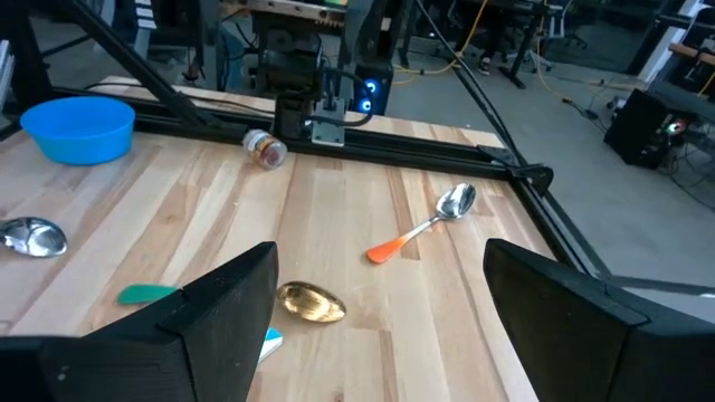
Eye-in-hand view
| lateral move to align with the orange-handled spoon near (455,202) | Right: 4.8 inches |
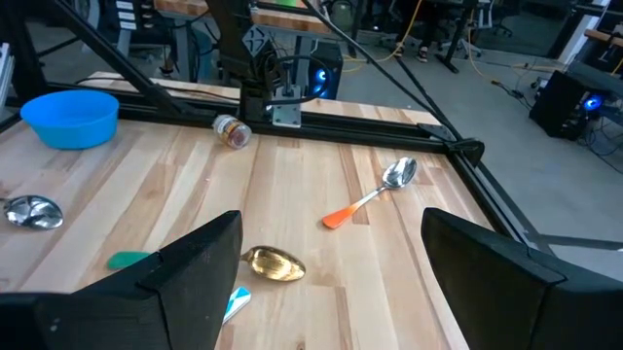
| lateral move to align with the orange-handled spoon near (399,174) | Right: 4.9 inches |
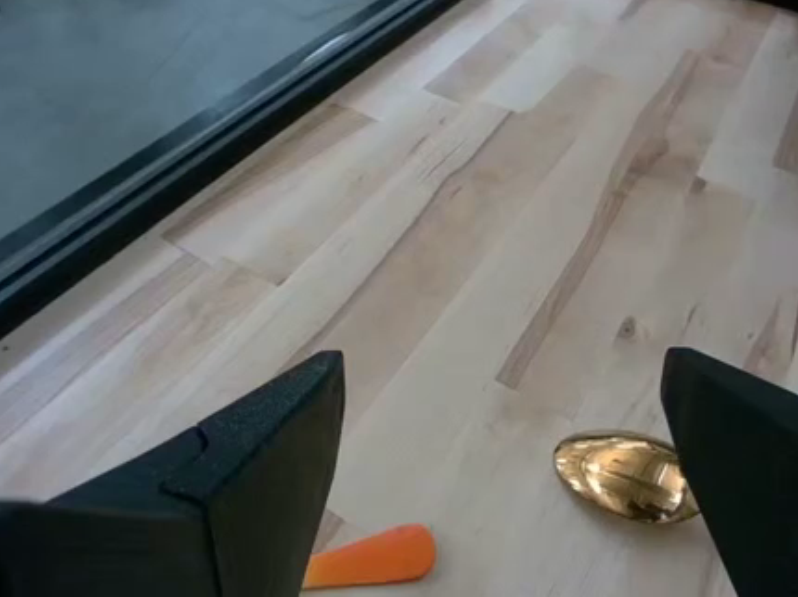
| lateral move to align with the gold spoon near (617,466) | Right: 2.5 inches |
